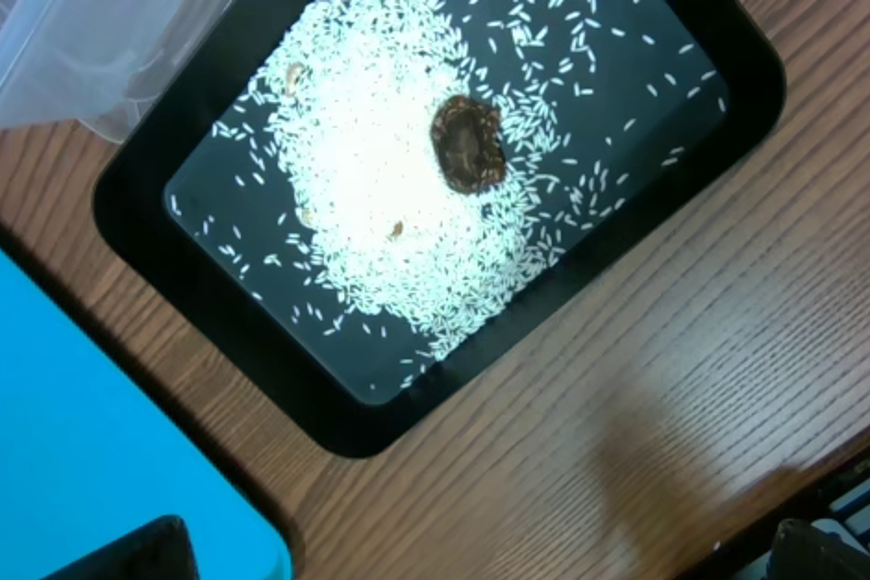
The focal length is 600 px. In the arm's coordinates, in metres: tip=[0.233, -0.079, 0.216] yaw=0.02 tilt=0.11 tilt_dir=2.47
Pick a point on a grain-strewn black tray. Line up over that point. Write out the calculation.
Grain-strewn black tray: at (337, 380)
Spot straight below the gripper: (518, 245)
Offset right in the image ~ -0.101 m
Offset up in the image ~ -0.081 m
Image right, in the arm's axes = (cos(yaw), sin(yaw)) = (cos(0.02), sin(0.02)) = (1.000, 0.020)
Image up, in the arm's axes = (-sin(yaw), cos(yaw)) = (-0.020, 1.000)
Move = offset right * image right + offset up * image up = -0.101 * (1.000, 0.020) + (-0.081) * (-0.020, 1.000) = (-0.099, -0.083) m
Target = tip + move = (0.233, -0.079) + (-0.099, -0.083) = (0.134, -0.162) m
Distance to move = sqrt((-0.099)**2 + (-0.083)**2) = 0.129 m
Already lined up (within 0.02 m)? 0.129 >= 0.02, so no
